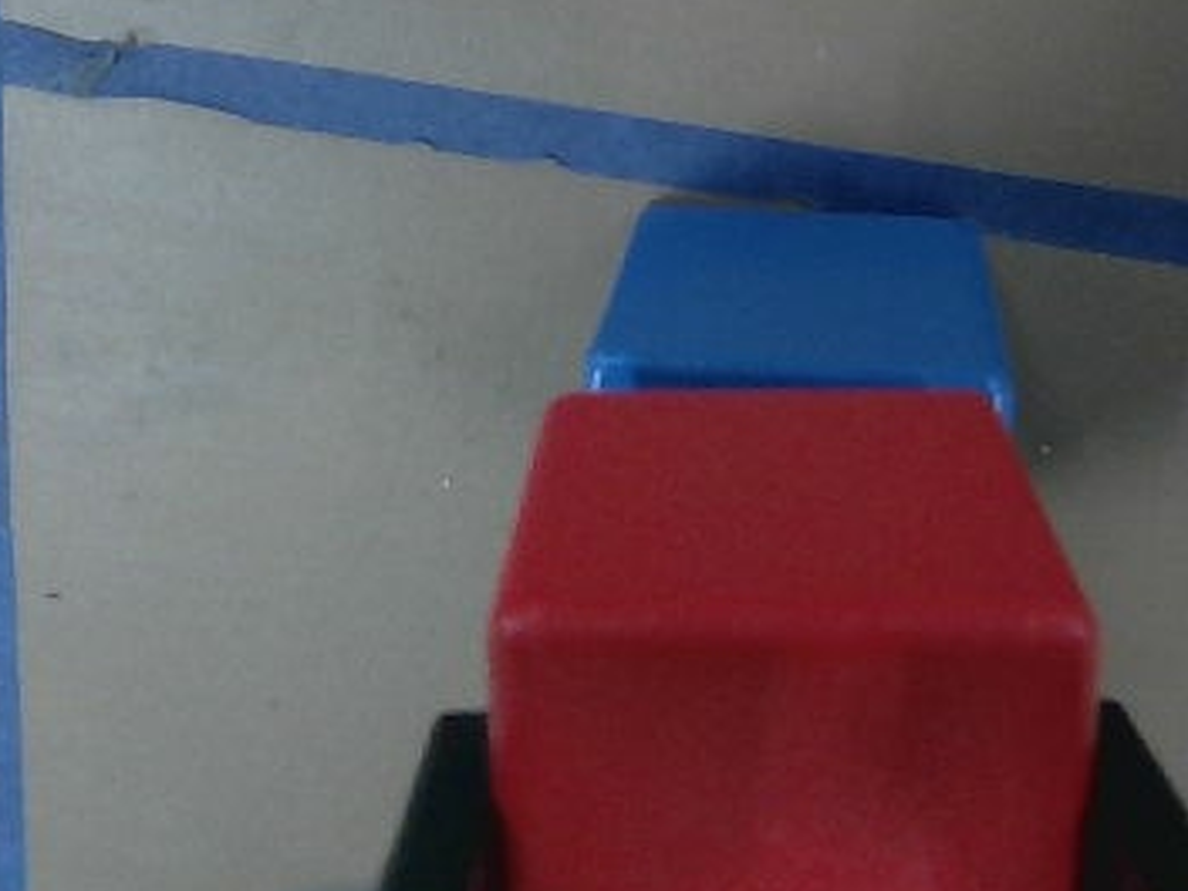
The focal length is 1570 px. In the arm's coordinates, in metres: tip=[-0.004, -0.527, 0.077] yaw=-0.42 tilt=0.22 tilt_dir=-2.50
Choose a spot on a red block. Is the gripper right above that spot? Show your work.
Red block: at (798, 622)
Where the gripper would land: (773, 791)
Gap right in the image: about 0.003 m
Gap up in the image: about 0.032 m
Image right, in the arm's axes = (cos(yaw), sin(yaw)) = (cos(-0.42), sin(-0.42)) = (0.913, -0.408)
Image up, in the arm's axes = (-sin(yaw), cos(yaw)) = (0.408, 0.913)
Move = gap right * image right + gap up * image up = 0.003 * (0.913, -0.408) + 0.032 * (0.408, 0.913) = (0.016, 0.028) m
Target = tip + move = (-0.004, -0.527) + (0.016, 0.028) = (0.012, -0.499) m
Distance to move = sqrt(0.016^2 + 0.028^2) = 0.032 m
Lined up (within 0.02 m)? 0.032 >= 0.02, so no
